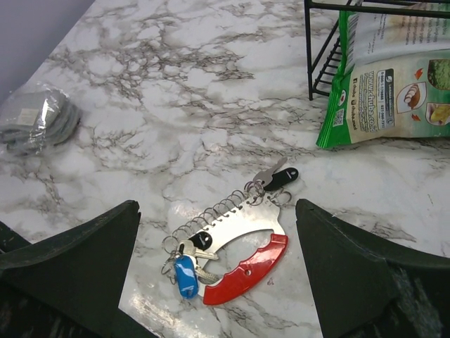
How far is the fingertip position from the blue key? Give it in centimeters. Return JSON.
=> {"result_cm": 20.1}
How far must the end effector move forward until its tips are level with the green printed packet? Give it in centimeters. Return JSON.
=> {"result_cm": 15.0}
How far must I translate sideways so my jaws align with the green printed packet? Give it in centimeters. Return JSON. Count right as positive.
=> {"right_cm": 17.6}
